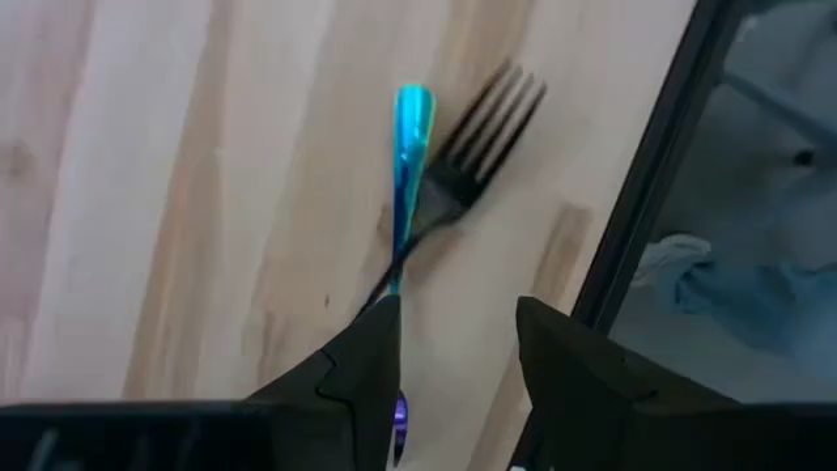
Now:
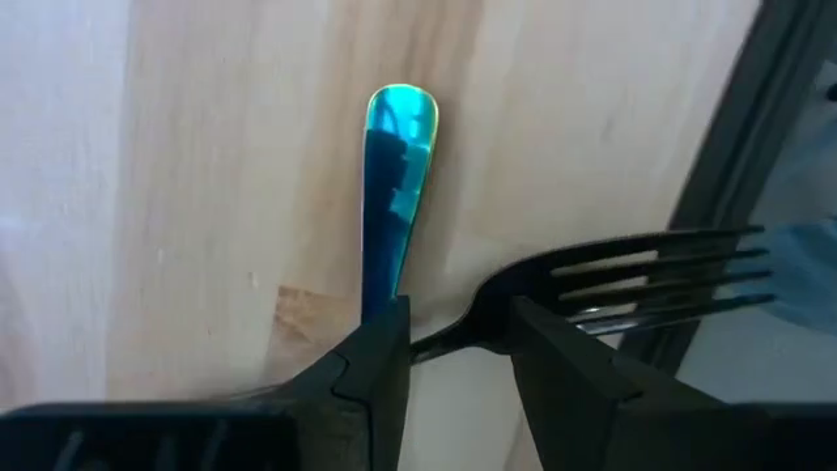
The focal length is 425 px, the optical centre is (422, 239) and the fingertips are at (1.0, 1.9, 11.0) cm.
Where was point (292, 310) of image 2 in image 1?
[388, 222]
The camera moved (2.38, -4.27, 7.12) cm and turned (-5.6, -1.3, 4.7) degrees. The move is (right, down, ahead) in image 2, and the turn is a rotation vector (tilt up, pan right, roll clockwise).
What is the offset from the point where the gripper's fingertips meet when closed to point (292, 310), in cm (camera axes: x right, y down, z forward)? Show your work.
Same point in image 1: (388, 222)
Lens distortion: small
Corrected for the turn = (388, 222) rotated by (5.6, 1.3, -4.7) degrees = (394, 183)
Shift in y = 183 - 310 = -127 px
Pixels from centre = 183 - 239 = -56 px
Depth = (focal length × move down - pixels from centre × move ahead) / shift = (425 × (-4.27) - (-56) × 7.12) / (-127) = (-1814.75 - (-398.72)) / (-127) = -1416.03 / (-127) = 11.1 cm
Right of the camera = (x - centre x) × depth / focal length = (292 - 422) × 11.1 / 425 = -3.4 cm
Down from the camera = (y - centre y) × depth / focal length = (310 - 239) × 11.1 / 425 = 1.9 cm
From the fingertips = (right, down, depth) - fingertips = (-3.4, 1.9, 11.1) - (1.0, 1.9, 11.0) = (-4.4, 0.0, 0.1) cm
Between the fingers? maybe
